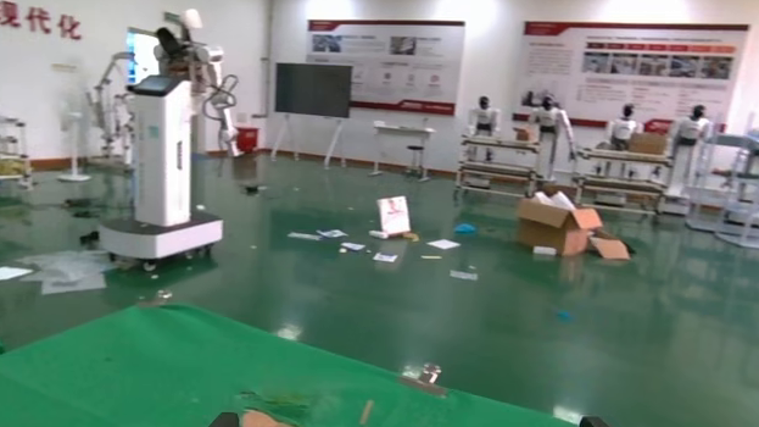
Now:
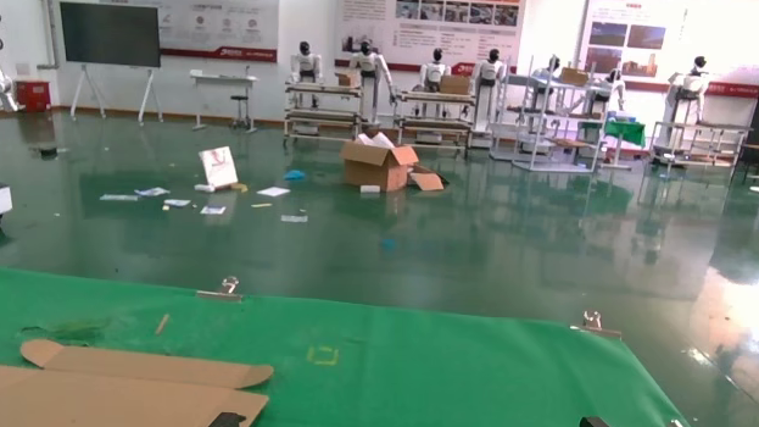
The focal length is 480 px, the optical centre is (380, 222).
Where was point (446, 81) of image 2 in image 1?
[637, 139]
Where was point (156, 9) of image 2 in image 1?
[351, 67]
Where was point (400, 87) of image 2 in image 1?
[581, 143]
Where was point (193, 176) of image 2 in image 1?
[368, 221]
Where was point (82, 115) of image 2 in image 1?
[280, 157]
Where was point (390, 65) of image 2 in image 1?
[572, 120]
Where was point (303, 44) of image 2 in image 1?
[483, 98]
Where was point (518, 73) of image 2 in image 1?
[728, 132]
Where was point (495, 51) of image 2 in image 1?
[700, 108]
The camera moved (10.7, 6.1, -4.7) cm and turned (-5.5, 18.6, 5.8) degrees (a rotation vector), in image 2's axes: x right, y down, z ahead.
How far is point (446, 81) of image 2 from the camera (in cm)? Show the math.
Same point in image 1: (637, 139)
Lens distortion: small
With the camera's turn undone = (637, 139) rotated by (5.5, -18.6, -5.8) degrees = (454, 86)
Shift in x = 454 - 446 = 8 px, too small to triangulate
Estimated depth ≈ 599.6 cm
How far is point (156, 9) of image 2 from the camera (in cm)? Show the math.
Same point in image 1: (351, 67)
Lens distortion: small
With the camera's turn undone = (351, 67) rotated by (5.5, -18.6, -5.8) degrees = (160, 11)
Shift in x = 160 - 156 = 4 px, too small to triangulate
Estimated depth ≈ 605.0 cm
